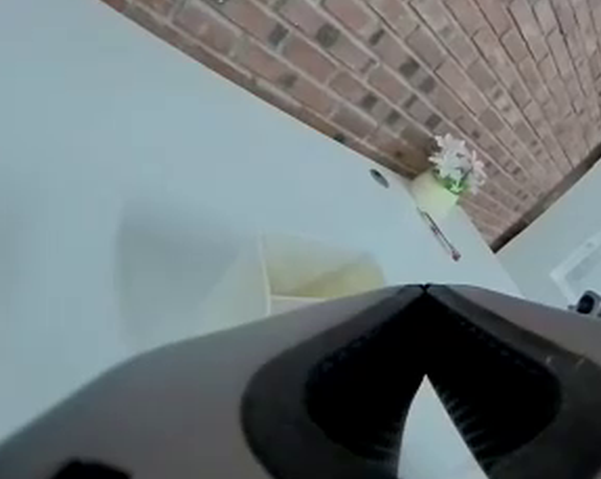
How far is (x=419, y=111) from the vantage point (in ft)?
2.198

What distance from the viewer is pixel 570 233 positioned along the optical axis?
1.062 meters

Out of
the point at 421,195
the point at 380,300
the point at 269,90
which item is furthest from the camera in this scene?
the point at 421,195

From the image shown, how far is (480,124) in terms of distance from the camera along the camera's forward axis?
740 mm

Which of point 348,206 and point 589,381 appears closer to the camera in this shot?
point 589,381

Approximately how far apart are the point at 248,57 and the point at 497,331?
58.0 cm

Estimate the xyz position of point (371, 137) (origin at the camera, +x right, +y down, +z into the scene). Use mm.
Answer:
(158, -237, 712)

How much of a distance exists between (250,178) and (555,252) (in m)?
1.337

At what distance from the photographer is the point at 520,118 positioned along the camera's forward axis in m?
0.744

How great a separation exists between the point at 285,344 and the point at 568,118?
48.68 inches

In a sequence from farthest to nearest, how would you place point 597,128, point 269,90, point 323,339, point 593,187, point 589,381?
point 593,187
point 597,128
point 269,90
point 323,339
point 589,381

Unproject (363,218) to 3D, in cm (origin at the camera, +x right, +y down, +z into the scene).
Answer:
(10.5, -3.4, 55.1)

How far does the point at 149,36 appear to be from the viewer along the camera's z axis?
44.7 cm

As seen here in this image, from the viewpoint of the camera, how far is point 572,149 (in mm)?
941

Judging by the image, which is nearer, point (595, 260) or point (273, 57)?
point (273, 57)

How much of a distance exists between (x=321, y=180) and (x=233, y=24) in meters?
0.304

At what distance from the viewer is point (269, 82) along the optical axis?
0.564 meters

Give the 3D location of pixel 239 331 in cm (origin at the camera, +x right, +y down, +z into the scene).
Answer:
(-1.7, 2.5, 9.4)

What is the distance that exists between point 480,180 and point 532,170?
1.700 ft

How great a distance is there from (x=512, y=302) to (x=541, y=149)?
1174 millimetres

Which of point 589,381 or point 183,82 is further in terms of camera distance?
point 183,82

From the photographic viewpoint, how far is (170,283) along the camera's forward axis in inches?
11.30

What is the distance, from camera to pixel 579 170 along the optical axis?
1.094m
